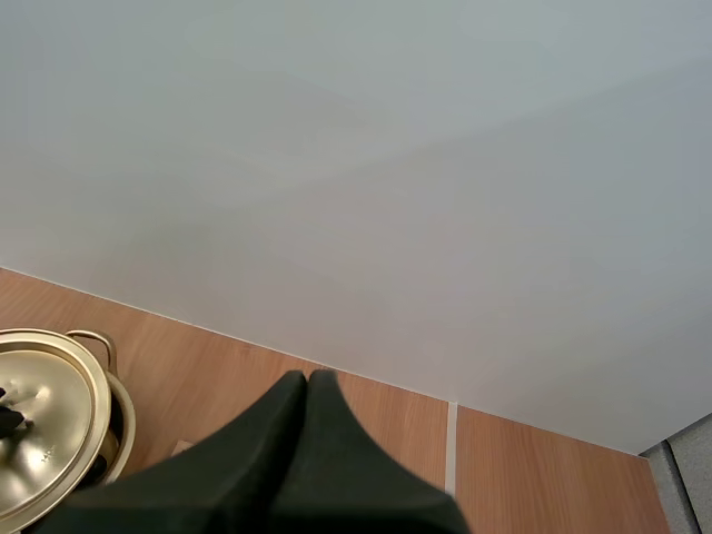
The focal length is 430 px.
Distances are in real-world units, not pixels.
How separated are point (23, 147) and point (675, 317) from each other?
0.634m

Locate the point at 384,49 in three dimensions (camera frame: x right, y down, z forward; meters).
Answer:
(0.017, -0.150, 0.289)

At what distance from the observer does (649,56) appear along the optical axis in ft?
0.863

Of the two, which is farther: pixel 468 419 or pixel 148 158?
pixel 468 419

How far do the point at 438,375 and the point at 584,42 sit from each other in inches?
14.80

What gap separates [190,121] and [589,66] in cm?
29.7

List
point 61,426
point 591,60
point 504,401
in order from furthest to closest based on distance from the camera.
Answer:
1. point 504,401
2. point 61,426
3. point 591,60

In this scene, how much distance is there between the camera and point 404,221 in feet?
1.251

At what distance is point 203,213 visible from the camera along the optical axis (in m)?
0.420

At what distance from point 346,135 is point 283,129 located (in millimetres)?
52

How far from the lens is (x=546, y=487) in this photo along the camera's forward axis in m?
0.503

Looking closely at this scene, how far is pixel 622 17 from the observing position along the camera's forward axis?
0.828ft

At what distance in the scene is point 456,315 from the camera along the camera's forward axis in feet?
1.473

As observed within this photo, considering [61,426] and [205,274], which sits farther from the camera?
[205,274]

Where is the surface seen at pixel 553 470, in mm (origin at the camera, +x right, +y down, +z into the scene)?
(237, 242, 521)

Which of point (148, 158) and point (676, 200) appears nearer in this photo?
point (676, 200)

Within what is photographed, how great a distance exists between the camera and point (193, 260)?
18.50 inches

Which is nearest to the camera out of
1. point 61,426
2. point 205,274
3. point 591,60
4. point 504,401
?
point 591,60

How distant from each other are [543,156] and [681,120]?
86mm

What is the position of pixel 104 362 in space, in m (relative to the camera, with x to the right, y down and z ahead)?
(-0.293, 0.104, 0.492)

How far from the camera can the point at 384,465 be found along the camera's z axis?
66 millimetres

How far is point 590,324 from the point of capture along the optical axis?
42.2 centimetres

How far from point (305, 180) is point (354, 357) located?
248 mm
